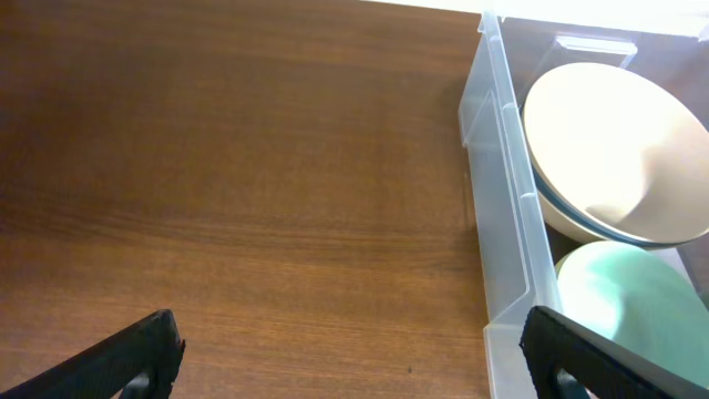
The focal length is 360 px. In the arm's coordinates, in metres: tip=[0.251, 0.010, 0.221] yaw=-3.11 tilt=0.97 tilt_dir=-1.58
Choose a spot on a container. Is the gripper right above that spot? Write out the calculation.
Container: at (567, 42)
Spot straight below the gripper: (333, 378)
Gap right in the image ~ 0.234 m
Gap up in the image ~ 0.318 m
Image right, in the arm's axes = (cos(yaw), sin(yaw)) = (cos(-3.11), sin(-3.11)) = (-1.000, -0.032)
Image up, in the arm's axes = (-sin(yaw), cos(yaw)) = (0.032, -1.000)
Move = gap right * image right + gap up * image up = 0.234 * (-1.000, -0.032) + 0.318 * (0.032, -1.000) = (-0.224, -0.325) m
New position = tip + move = (0.251, 0.010) + (-0.224, -0.325) = (0.027, -0.315) m
Length of the move = sqrt((-0.224)**2 + (-0.325)**2) = 0.395 m
Lined up (within 0.02 m)? 0.395 >= 0.02, so no
